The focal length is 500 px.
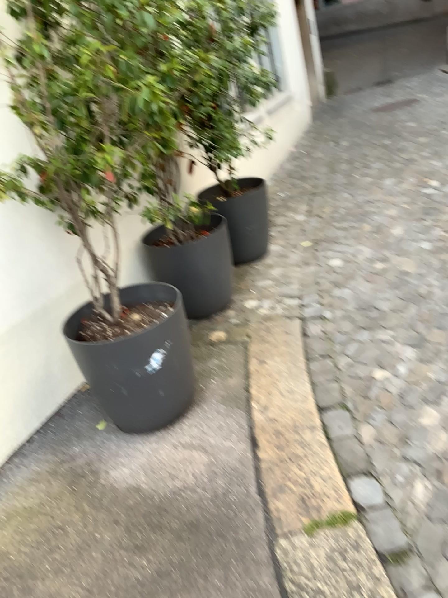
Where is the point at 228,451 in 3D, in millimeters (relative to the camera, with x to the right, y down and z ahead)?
(16, 634, 2061)

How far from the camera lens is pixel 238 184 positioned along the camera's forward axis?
11.7 ft

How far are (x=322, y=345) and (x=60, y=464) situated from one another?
1381mm

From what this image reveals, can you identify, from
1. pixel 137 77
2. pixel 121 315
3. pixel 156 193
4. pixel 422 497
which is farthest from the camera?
pixel 156 193

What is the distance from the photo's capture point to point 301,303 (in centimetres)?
305

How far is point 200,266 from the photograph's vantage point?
295cm

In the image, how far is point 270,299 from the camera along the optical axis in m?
3.19

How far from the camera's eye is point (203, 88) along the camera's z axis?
2449 millimetres

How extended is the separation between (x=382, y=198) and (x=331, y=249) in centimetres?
105

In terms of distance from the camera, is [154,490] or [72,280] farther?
[72,280]

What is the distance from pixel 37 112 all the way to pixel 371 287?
79.9 inches

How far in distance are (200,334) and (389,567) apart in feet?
5.46

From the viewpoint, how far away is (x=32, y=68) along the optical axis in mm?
2180

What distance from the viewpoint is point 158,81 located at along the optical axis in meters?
2.11

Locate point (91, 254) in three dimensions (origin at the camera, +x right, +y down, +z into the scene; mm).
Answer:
(-597, -190, 2225)

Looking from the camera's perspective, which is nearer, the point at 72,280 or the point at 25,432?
the point at 25,432

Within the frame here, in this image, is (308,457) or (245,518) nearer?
(245,518)

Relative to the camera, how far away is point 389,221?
3842 mm

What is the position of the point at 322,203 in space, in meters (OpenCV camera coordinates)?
(0.92, -0.89, 4.71)

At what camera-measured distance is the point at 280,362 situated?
2.55 metres

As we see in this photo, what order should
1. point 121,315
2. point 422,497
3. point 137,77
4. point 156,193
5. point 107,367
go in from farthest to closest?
1. point 156,193
2. point 121,315
3. point 107,367
4. point 137,77
5. point 422,497

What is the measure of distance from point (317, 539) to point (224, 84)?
8.16 feet

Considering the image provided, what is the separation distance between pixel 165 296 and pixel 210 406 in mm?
556
